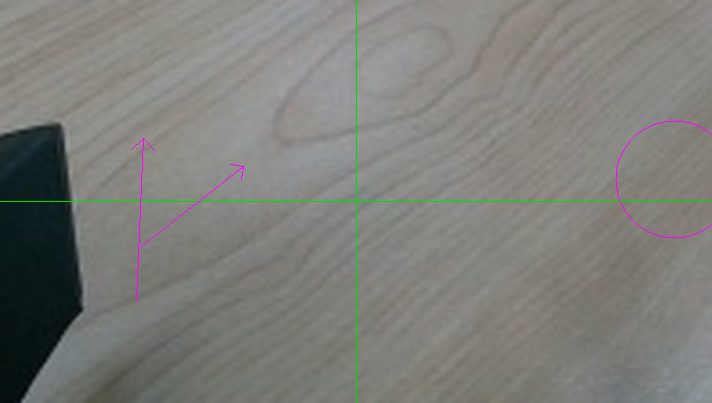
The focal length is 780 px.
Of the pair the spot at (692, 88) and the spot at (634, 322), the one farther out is the spot at (692, 88).
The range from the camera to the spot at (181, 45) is 0.145 m.
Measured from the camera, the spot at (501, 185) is 0.142 m away.
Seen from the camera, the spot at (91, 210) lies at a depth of 0.124 m.
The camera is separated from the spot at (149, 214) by 0.126 m.
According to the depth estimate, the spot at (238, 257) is 0.125 m from the camera.
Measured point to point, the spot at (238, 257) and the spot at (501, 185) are 0.050 m apart.
